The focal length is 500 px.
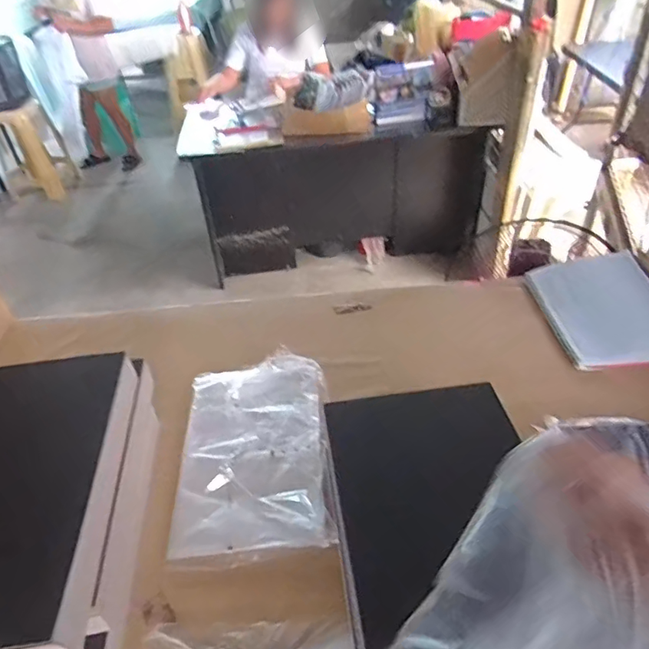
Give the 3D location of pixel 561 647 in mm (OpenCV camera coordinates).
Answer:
(116, 159, 244)

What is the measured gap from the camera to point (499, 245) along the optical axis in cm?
261.6

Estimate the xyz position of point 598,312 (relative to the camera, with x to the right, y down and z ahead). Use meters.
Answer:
(0.580, -0.025, 1.051)

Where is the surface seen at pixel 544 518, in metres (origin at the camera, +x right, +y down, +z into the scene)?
(0.124, 0.109, 0.281)

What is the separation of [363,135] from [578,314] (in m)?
1.796

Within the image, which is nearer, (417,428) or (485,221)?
(417,428)

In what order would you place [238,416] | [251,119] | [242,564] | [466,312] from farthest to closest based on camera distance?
[251,119] → [466,312] → [238,416] → [242,564]

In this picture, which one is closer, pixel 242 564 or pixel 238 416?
pixel 242 564

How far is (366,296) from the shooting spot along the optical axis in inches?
44.30

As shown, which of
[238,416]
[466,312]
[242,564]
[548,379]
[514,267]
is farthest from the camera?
[514,267]

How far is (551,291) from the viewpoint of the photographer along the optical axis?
3.577 feet

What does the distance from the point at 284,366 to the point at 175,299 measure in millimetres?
1938

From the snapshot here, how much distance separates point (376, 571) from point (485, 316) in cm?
55.3

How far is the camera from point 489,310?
1.062 meters

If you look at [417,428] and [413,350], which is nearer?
[417,428]

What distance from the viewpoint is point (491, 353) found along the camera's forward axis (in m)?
1.025

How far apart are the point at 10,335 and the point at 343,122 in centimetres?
188.9

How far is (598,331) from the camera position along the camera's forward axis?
1067 millimetres

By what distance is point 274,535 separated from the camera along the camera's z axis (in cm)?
69.2

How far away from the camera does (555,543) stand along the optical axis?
0.889 feet

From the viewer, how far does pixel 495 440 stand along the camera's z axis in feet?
2.539

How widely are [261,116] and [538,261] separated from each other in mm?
1649

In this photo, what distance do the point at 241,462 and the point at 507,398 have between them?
1.791 ft
